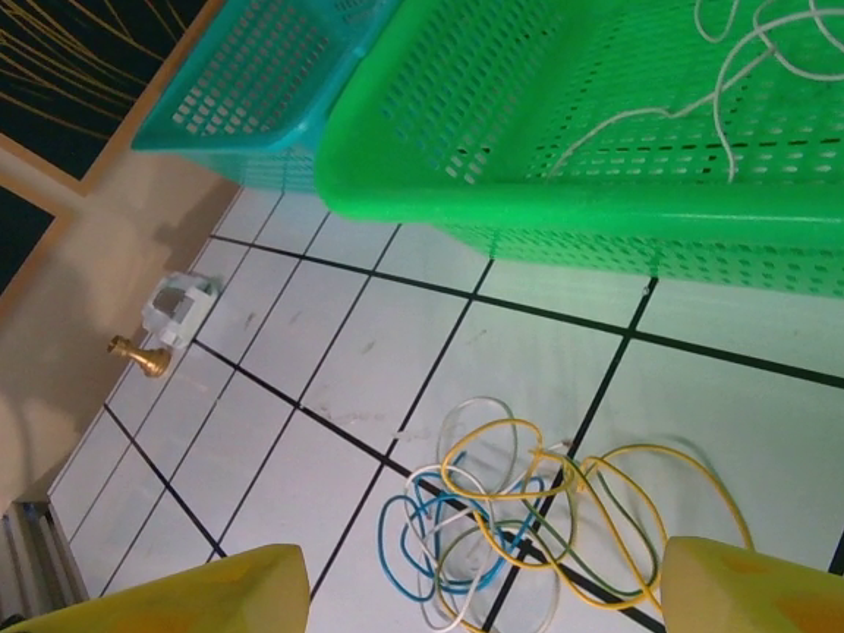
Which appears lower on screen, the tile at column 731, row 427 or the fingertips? the fingertips
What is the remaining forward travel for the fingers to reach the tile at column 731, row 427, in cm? 10.6 cm
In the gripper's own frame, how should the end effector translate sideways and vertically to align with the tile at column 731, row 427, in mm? 92 mm to the right and 42 mm down
